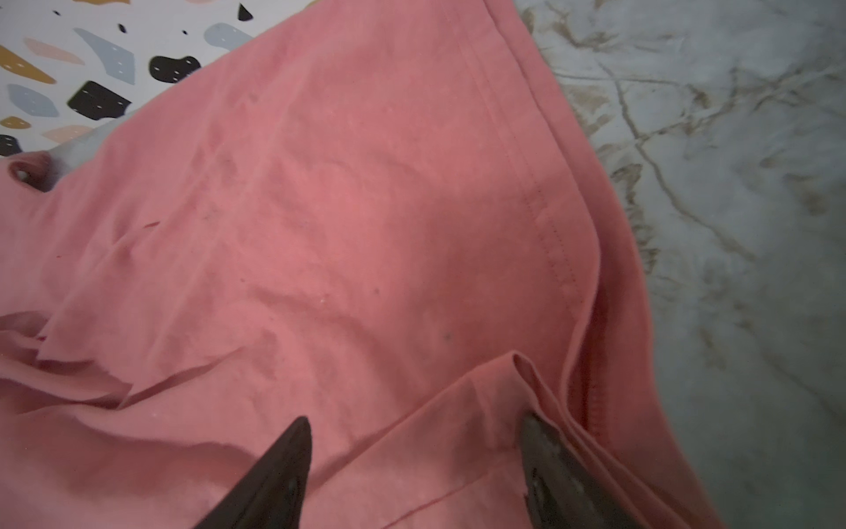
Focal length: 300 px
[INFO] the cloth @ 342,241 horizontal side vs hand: left
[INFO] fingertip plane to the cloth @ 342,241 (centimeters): 8.4
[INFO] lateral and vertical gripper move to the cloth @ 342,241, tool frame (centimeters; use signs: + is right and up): (-3.8, 2.5)
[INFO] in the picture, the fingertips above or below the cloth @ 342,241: below
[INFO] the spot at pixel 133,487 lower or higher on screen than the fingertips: lower
